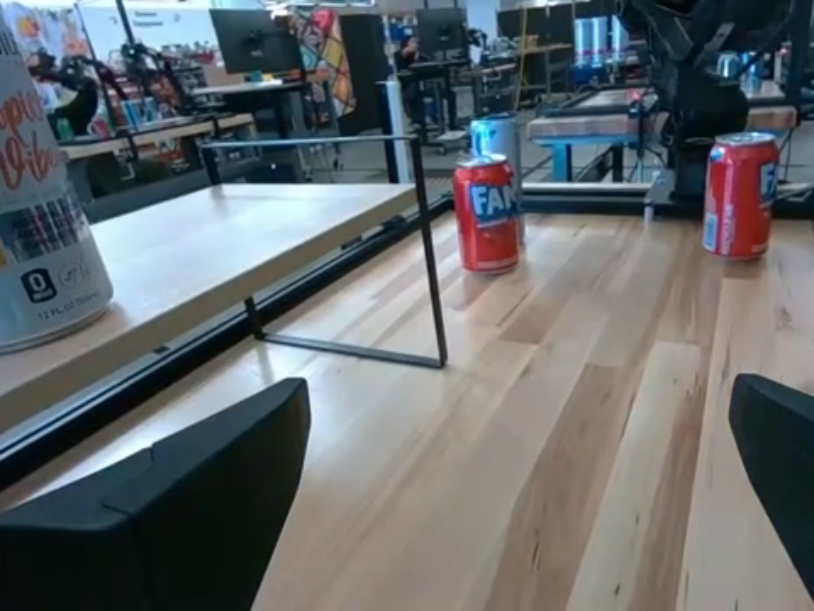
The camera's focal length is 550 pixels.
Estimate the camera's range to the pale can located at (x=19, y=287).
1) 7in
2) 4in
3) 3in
1

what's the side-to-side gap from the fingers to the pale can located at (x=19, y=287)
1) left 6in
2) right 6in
1

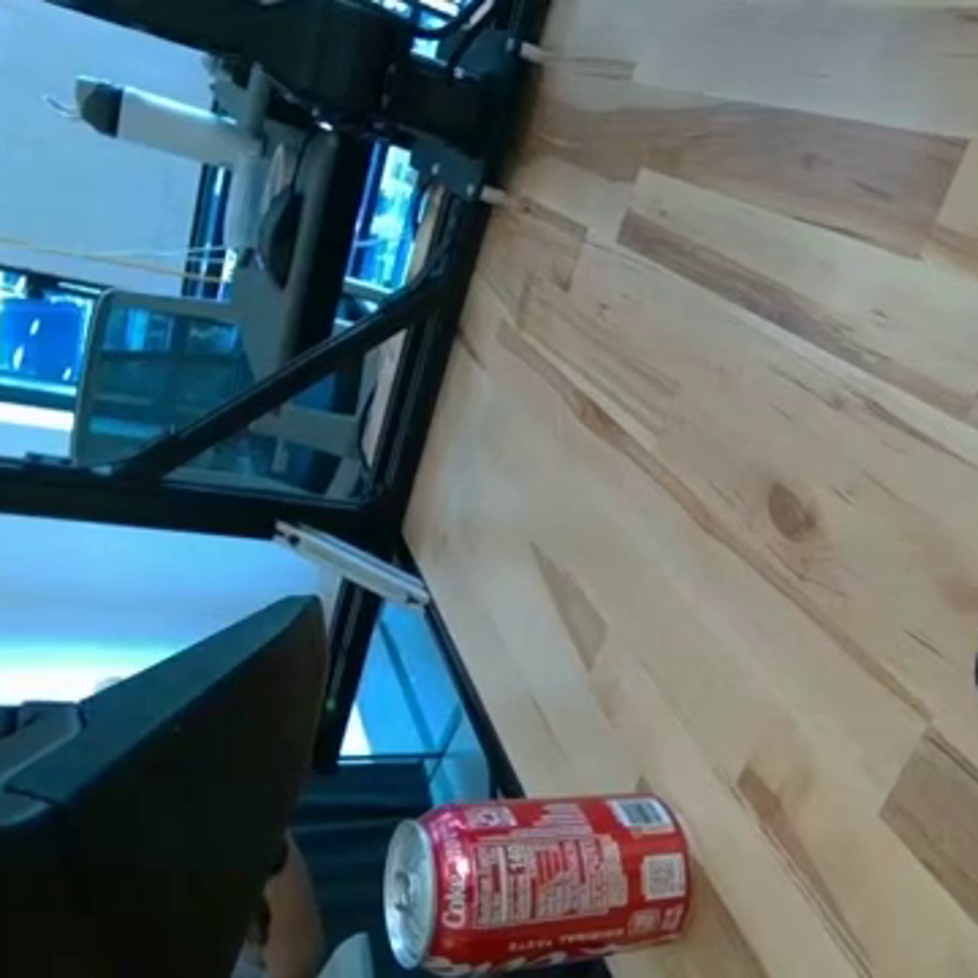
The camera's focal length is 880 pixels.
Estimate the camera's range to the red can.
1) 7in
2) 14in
2

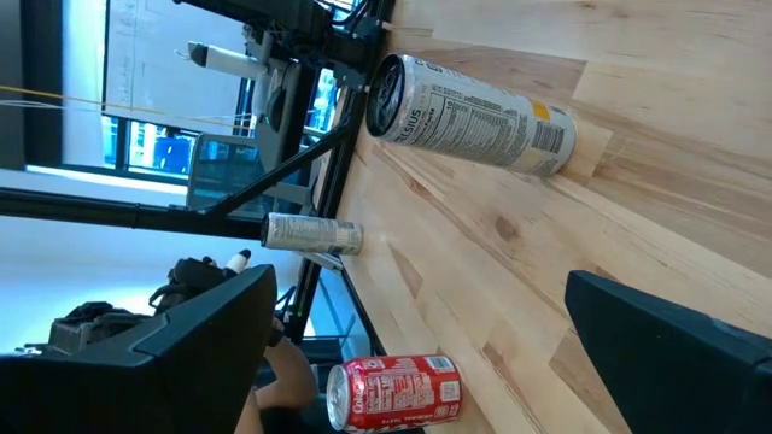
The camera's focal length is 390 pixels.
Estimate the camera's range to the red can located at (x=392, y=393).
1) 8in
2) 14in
2

